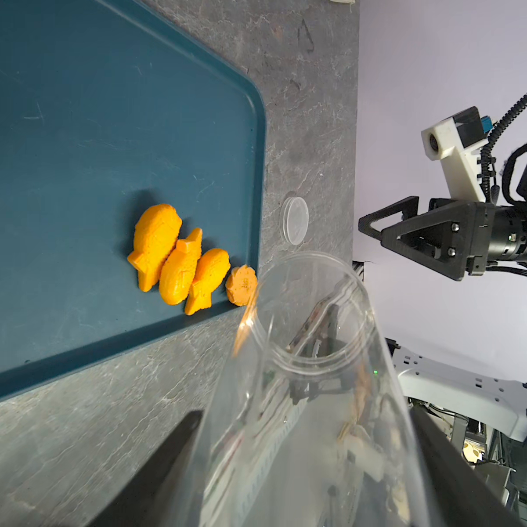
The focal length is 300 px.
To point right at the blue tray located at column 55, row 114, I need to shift 13 cm left and 8 cm up.
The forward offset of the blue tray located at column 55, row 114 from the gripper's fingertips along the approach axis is 12 cm.
